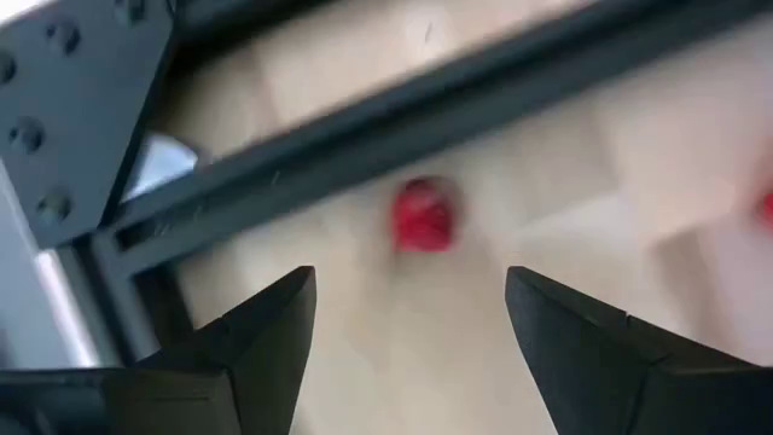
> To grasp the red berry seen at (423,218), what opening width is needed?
1.9 centimetres.
